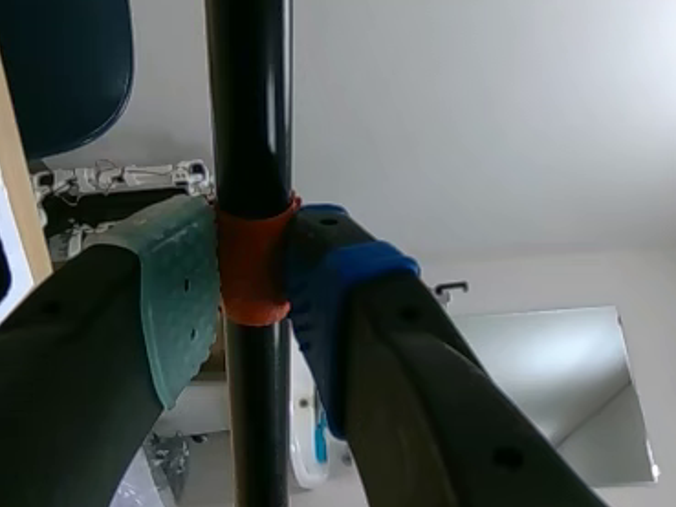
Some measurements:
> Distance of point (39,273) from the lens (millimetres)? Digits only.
606
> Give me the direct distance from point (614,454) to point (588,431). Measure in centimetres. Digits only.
10.5
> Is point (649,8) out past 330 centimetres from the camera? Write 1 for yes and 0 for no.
0
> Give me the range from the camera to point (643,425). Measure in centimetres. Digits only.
241.5
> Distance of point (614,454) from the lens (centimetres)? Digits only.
241.6
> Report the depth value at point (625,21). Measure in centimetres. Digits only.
169.3
